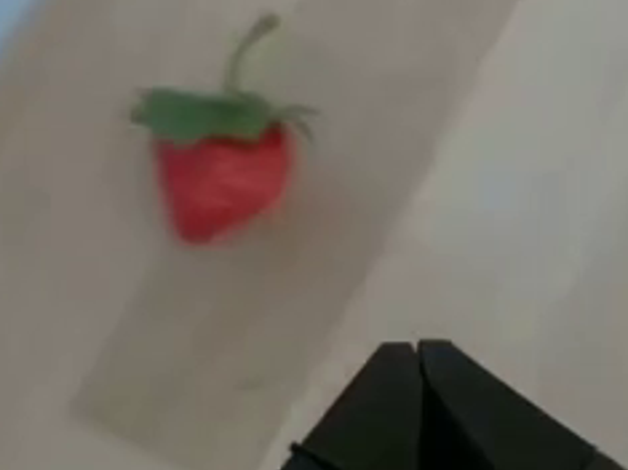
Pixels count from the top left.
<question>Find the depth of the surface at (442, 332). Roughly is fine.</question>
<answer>Looks like 21 centimeters.</answer>
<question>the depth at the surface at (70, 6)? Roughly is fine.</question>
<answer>Around 21 centimeters.</answer>
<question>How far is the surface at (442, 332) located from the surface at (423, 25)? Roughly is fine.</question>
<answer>Just about 7 centimeters.</answer>
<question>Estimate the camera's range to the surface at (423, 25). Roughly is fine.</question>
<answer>That's 21 centimeters.</answer>
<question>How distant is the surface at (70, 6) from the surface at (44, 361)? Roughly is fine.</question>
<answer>8 centimeters or so.</answer>
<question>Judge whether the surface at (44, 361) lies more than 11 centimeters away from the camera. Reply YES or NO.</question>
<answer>YES</answer>
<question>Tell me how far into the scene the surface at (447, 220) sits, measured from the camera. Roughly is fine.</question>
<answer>It's roughly 21 centimeters from the lens.</answer>
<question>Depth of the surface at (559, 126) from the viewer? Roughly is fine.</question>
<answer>About 21 centimeters from the camera.</answer>
